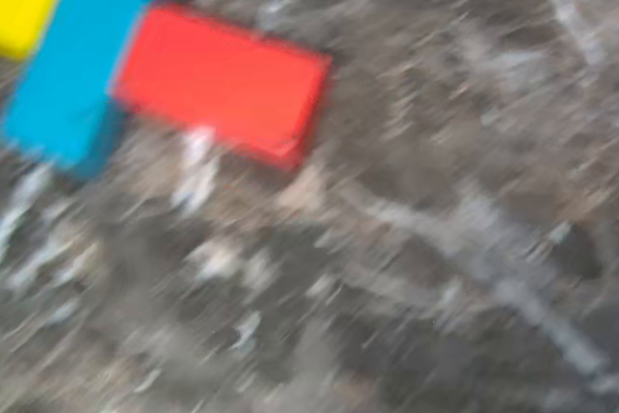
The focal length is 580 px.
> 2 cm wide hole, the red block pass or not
no
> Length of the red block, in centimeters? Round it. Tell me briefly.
The object referred to as the red block is roughly 6 cm long.
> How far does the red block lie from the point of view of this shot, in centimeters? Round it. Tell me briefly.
Seen from the camera, the red block lies at a depth of 18 cm.
